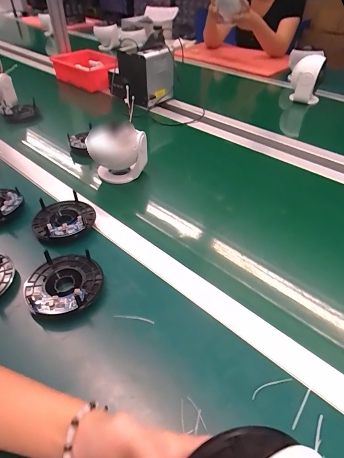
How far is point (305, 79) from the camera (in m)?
0.94
